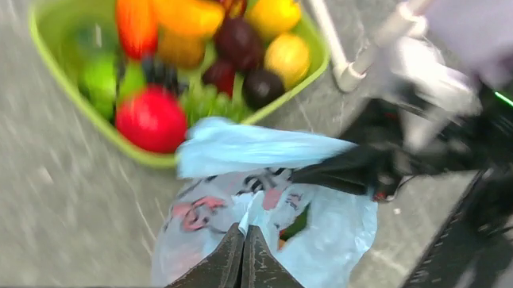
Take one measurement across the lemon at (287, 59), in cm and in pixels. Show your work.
Real size ≈ 6.7 cm
Edge pixels: (274, 72), (305, 43)
Size in the image = √((305 - 274)² + (72 - 43)²) = 42 px
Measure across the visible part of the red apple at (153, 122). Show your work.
Real size ≈ 6.7 cm
Edge pixels: (133, 143), (176, 101)
Size in the image = √((176 - 133)² + (143 - 101)²) = 60 px
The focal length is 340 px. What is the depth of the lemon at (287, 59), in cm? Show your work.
Distance from the camera = focal length × real size / size in the image = 340 × 6.7 / 42 = 54.2 cm
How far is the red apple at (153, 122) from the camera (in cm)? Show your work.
Distance from the camera = focal length × real size / size in the image = 340 × 6.7 / 60 = 38.0 cm
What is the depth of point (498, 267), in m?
0.56
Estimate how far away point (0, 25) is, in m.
0.47
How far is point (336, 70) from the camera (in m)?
0.60
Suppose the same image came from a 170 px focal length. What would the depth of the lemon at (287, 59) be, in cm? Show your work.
Distance from the camera = focal length × real size / size in the image = 170 × 6.7 / 42 = 27.1 cm
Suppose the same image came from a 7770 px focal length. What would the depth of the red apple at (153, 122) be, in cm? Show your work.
Distance from the camera = focal length × real size / size in the image = 7770 × 6.7 / 60 = 867.6 cm
